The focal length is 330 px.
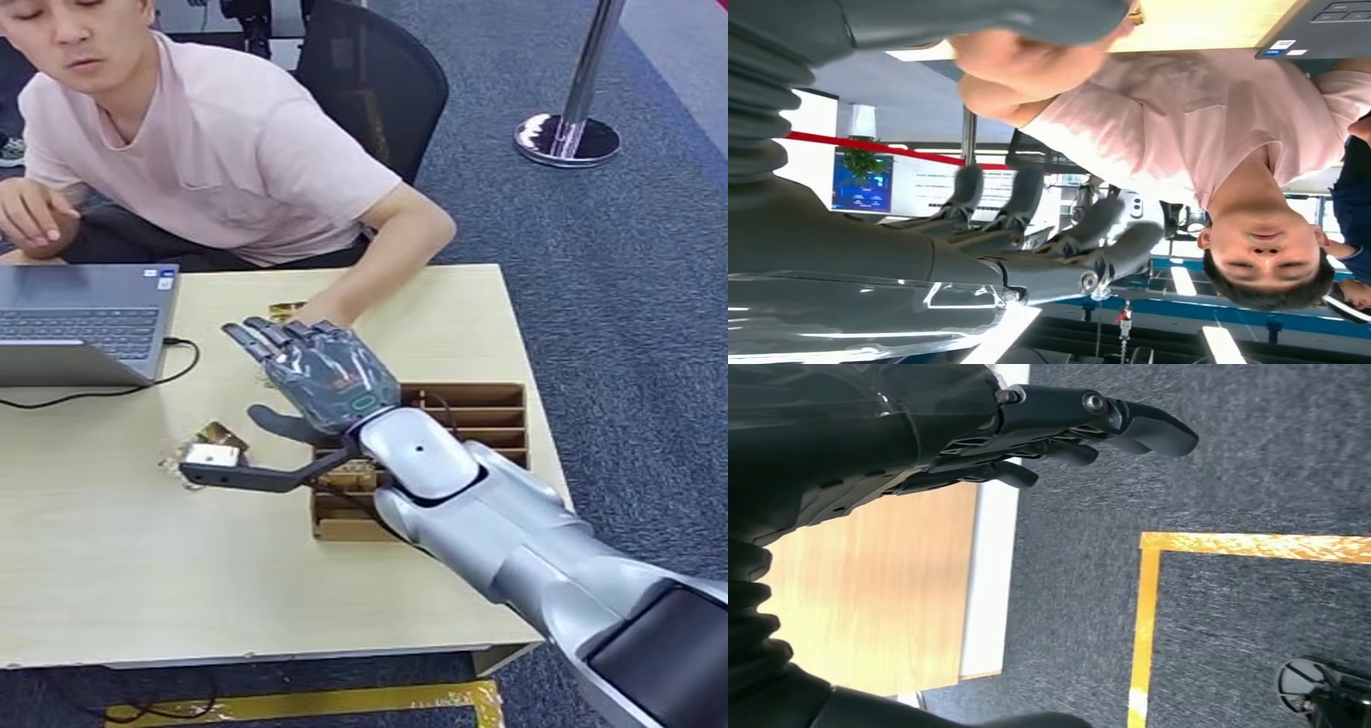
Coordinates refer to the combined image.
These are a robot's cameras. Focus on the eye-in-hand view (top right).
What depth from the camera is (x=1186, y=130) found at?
0.547m
